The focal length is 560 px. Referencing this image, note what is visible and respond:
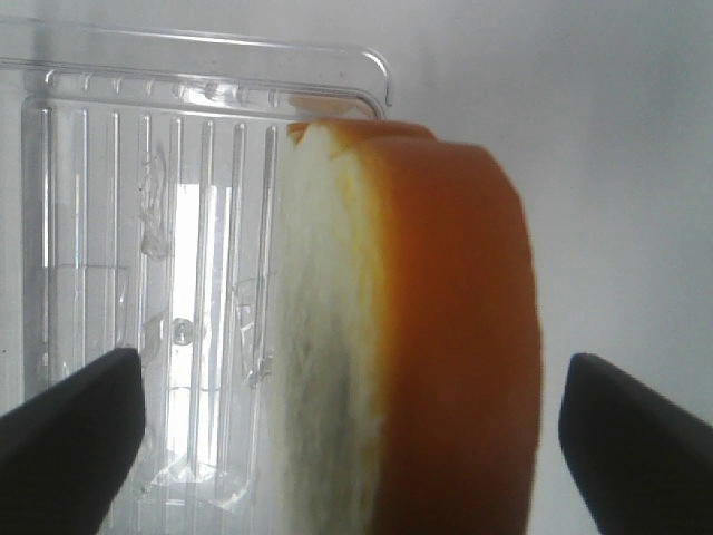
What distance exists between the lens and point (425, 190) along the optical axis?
75mm

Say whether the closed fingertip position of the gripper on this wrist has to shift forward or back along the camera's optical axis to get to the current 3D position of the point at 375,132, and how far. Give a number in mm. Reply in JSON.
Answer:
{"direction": "back", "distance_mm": 21}

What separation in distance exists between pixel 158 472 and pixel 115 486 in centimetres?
11.8

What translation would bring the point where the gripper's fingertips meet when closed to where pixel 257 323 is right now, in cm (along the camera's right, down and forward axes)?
(-3.6, -0.3, 8.3)

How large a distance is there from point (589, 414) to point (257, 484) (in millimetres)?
146

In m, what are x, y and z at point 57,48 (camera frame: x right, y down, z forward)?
(-0.101, -0.067, 0.190)

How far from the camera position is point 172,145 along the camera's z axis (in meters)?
0.194

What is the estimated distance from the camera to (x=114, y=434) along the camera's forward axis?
0.106 metres

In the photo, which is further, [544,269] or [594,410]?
[544,269]

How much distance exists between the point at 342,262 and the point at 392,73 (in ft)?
0.395

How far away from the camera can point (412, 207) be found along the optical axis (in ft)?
0.239

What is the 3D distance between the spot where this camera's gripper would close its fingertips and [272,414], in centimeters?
9.9

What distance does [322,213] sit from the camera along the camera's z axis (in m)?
0.100

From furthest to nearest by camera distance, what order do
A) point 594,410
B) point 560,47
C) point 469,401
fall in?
point 560,47 > point 594,410 > point 469,401

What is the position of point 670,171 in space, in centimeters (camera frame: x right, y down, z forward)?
(10.7, -2.6, 19.1)

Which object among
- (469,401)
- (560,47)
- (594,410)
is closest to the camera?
(469,401)

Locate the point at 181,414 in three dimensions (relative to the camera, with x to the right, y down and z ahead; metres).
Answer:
(-0.066, 0.063, 0.210)

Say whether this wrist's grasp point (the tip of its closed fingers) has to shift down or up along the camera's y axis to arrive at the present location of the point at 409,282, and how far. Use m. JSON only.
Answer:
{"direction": "up", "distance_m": 0.027}

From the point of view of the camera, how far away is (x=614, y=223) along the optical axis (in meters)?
0.195

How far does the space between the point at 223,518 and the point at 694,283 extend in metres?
0.195

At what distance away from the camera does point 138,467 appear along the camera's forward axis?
0.215m

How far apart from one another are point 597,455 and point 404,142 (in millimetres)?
71

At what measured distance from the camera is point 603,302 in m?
0.199

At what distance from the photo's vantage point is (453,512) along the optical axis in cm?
6.8

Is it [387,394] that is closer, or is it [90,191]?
[387,394]

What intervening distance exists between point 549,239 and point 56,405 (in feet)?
0.524
